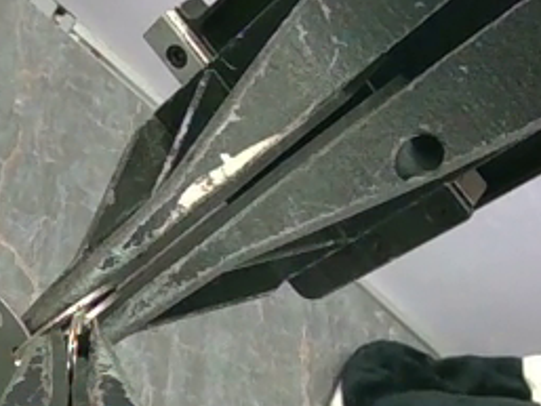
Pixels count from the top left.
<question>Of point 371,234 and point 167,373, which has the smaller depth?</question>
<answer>point 371,234</answer>
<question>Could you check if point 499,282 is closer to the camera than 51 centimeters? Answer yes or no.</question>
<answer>no</answer>
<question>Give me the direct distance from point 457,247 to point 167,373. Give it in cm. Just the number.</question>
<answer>37.5</answer>
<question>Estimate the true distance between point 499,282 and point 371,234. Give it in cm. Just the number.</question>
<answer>72.1</answer>
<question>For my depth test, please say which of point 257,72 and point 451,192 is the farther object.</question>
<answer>point 451,192</answer>
